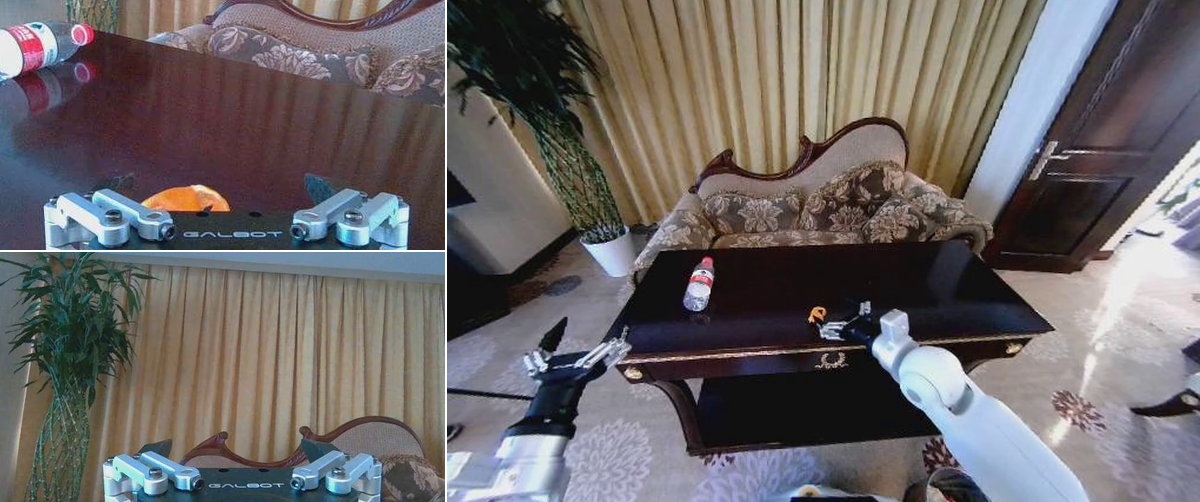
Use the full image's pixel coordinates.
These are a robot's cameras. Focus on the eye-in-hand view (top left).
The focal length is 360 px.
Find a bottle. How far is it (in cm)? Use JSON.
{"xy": [15, 52], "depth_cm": 43.8}
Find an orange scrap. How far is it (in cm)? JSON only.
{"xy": [185, 199], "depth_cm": 23.2}
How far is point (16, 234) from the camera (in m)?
0.23
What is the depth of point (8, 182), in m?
0.28
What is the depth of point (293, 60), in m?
1.46
